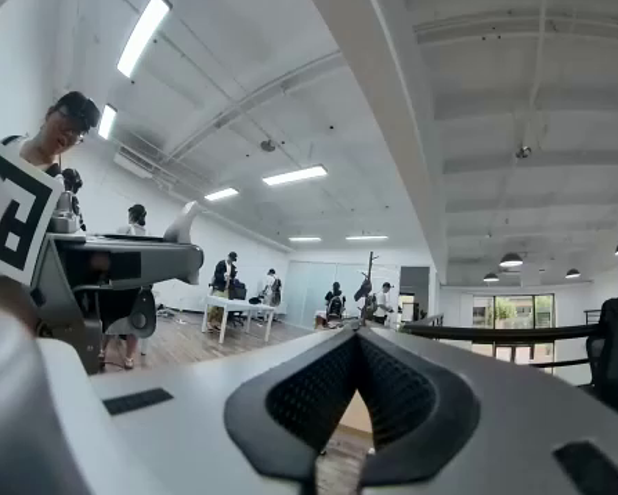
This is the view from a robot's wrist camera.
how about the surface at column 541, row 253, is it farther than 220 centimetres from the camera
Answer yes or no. yes
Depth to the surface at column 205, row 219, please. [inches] approx. 251.4 inches
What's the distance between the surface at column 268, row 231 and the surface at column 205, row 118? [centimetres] approx. 458.2 centimetres
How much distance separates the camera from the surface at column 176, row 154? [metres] approx. 4.439 metres
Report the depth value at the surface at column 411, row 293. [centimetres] approx. 576.6 centimetres
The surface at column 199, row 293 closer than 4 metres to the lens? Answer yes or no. no
